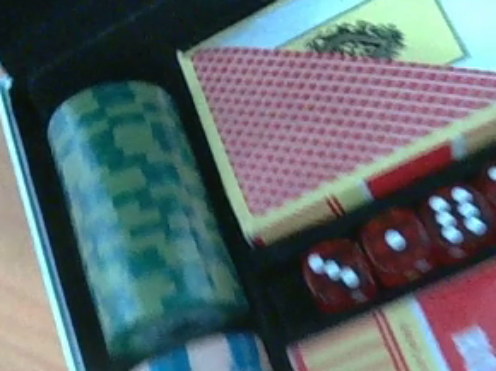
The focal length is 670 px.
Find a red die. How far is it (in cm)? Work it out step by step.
Position in the image: (339, 277)
Endpoints: (326, 241), (350, 309)
Apparent size = √((350 − 326)² + (309 − 241)²) = 72 px
Physical size ≈ 1.9 cm
Distance = focal length × physical size ÷ apparent size = 670 × 1.9 ÷ 72 = 17.7 cm
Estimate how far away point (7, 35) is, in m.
0.201
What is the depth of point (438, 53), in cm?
17.3
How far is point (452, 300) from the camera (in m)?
0.159
